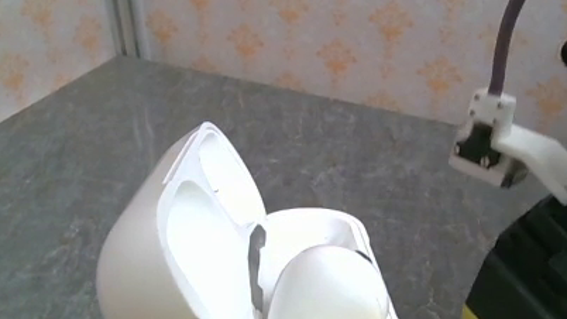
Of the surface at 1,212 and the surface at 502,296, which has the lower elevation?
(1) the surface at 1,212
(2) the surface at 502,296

(1)

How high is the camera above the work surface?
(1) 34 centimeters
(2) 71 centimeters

(1)

